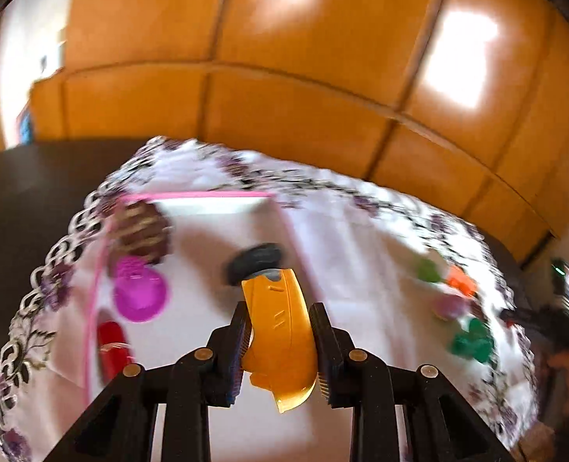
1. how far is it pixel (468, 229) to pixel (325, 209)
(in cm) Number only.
45.4
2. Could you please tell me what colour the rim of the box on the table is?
The rim of the box is pink.
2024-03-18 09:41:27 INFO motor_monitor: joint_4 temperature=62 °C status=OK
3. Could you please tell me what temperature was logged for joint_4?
62 °C
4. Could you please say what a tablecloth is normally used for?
It is normally used to cover and protect or decorate a table.
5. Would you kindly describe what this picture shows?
A black gripper with an orange item between its fingers is above a box holding several small objects, on a table covered with a patterned cloth.
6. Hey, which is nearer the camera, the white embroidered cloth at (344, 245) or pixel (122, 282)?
pixel (122, 282)
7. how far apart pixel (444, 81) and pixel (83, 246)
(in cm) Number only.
68.3
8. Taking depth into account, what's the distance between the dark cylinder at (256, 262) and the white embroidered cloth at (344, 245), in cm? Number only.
16.4
